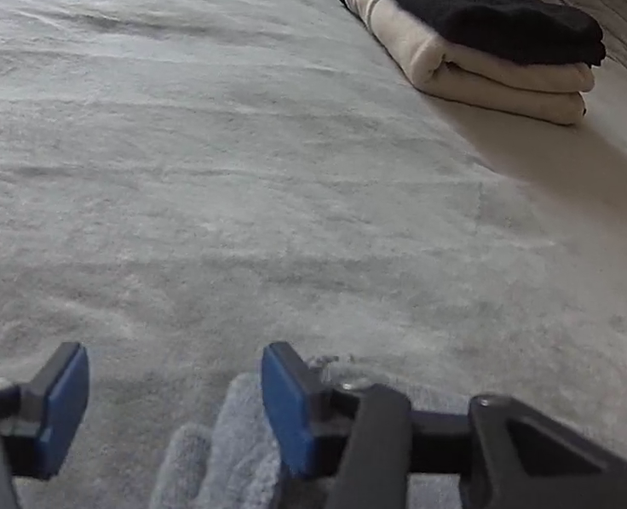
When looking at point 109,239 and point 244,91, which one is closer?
point 109,239

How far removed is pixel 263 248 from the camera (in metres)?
0.265

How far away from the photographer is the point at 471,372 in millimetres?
254

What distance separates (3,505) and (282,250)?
0.686 feet

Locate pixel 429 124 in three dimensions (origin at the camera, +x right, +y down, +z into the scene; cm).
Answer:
(8.2, -8.6, 42.6)

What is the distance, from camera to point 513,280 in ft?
1.039

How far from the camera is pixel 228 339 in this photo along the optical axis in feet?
0.723

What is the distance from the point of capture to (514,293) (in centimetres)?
30.9

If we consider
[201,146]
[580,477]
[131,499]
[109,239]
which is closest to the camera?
[580,477]

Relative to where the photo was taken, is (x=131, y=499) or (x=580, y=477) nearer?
(x=580, y=477)

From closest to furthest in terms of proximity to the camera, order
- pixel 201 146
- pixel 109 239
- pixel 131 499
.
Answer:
1. pixel 131 499
2. pixel 109 239
3. pixel 201 146

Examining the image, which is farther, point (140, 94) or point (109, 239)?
point (140, 94)

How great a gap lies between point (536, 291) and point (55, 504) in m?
0.251

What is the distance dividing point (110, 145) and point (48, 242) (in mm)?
75

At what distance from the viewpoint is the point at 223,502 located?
0.170 metres

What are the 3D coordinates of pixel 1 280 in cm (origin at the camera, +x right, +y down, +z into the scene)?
(-10.7, 1.0, 20.1)

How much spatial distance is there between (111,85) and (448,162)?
0.684 ft

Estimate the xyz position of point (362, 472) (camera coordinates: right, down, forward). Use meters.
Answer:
(0.007, 0.029, 0.081)

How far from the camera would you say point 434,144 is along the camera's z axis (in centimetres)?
40.4

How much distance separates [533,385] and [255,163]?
171 mm

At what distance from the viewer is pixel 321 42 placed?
1.559ft

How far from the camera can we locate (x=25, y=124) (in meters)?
0.273

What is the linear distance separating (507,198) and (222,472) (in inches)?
10.73
